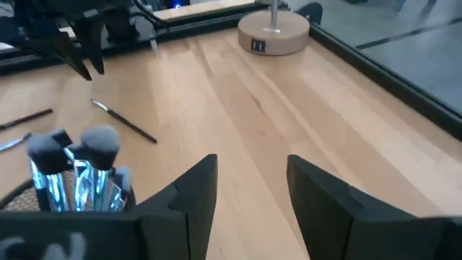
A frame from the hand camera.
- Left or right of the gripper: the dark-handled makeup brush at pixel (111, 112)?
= left
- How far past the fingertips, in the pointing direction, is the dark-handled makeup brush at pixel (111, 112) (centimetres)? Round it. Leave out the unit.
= 23
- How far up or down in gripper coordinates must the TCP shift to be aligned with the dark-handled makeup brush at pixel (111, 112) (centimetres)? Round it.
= down: 4
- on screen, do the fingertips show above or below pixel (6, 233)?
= above
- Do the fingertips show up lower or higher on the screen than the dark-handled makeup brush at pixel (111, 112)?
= lower
